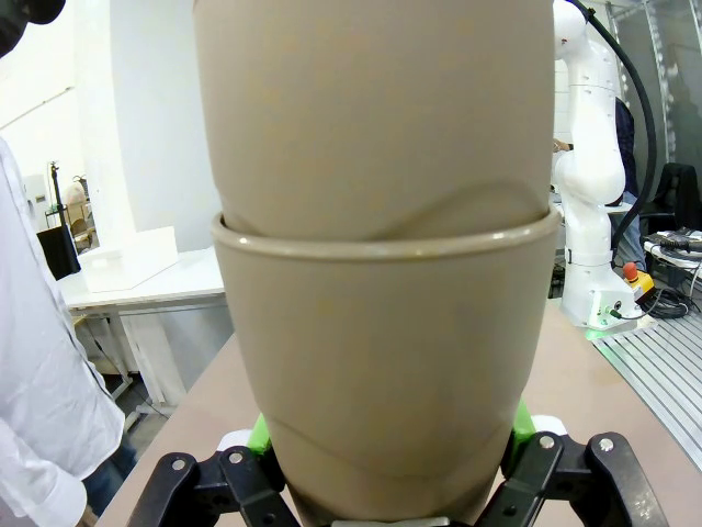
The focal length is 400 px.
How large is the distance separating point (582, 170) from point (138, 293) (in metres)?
1.285

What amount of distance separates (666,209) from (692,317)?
2.229 m

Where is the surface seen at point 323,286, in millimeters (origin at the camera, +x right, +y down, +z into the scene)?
(-4, 2, 59)

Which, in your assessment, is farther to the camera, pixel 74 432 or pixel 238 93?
pixel 74 432

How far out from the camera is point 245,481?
3.36 inches

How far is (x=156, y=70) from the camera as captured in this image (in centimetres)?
202.4

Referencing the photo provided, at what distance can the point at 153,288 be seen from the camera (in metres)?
1.200

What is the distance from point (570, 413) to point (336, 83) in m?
0.451

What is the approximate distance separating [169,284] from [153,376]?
1019mm

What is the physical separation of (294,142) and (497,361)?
0.051m

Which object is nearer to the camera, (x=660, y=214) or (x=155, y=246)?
(x=155, y=246)

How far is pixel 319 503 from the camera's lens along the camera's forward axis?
8.8cm

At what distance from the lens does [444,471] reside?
0.077m

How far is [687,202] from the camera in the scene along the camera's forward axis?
2040mm

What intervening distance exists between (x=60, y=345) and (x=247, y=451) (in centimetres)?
53.2

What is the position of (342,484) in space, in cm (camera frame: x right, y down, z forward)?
(-0.2, 4.8, 8.0)

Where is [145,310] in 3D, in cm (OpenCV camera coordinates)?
(-70.8, 13.8, 124.0)

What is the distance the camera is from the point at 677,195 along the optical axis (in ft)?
7.065

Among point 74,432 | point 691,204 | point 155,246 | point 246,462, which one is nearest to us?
point 246,462

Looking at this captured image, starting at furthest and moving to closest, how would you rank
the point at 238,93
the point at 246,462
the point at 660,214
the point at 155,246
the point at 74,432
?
the point at 660,214 → the point at 155,246 → the point at 74,432 → the point at 246,462 → the point at 238,93

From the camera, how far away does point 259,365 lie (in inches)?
2.91

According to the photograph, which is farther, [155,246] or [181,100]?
[181,100]

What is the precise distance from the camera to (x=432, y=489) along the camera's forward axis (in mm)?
79
